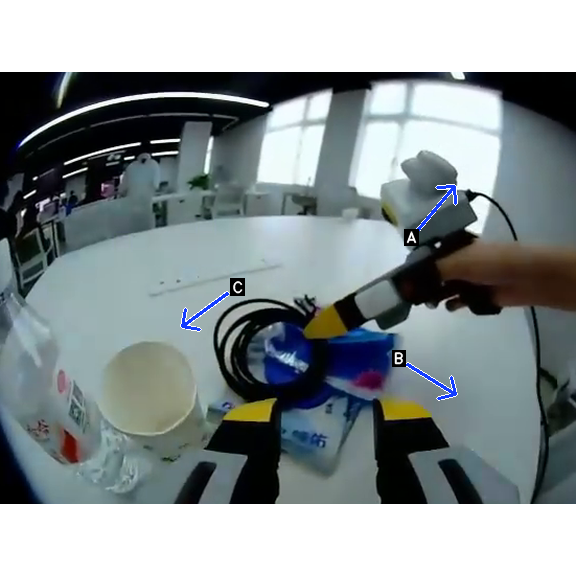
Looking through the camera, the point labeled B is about 182 millimetres away.
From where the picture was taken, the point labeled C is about 268 millimetres away.
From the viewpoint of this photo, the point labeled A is 125 millimetres away.
